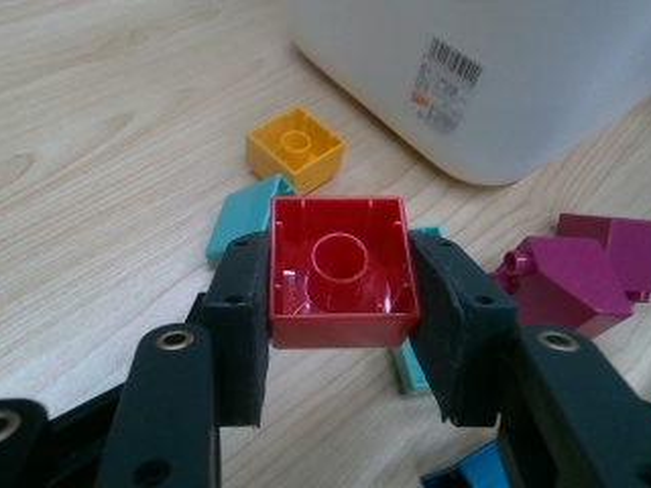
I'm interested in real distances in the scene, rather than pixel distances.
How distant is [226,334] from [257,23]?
25.8cm

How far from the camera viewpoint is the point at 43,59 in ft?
0.751

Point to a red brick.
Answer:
[342,269]

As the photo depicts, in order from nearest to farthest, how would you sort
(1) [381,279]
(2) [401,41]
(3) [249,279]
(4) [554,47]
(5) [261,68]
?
(3) [249,279], (1) [381,279], (4) [554,47], (2) [401,41], (5) [261,68]

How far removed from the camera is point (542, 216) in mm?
220

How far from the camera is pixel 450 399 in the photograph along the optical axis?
0.262 feet

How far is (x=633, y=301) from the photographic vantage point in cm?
19.4

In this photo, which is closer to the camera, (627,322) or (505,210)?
(627,322)

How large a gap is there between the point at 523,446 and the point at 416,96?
0.526 feet

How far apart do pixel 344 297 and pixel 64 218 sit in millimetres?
139

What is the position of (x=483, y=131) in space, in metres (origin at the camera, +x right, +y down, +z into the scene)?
(0.064, -0.046, 0.185)

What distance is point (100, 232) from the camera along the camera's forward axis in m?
0.175

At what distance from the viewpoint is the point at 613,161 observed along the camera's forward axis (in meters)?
0.253

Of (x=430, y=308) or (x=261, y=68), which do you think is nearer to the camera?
(x=430, y=308)

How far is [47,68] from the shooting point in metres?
0.226

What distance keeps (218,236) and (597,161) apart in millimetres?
211

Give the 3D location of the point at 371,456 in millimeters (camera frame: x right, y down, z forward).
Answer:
(15, 70, 145)

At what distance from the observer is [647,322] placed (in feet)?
0.637
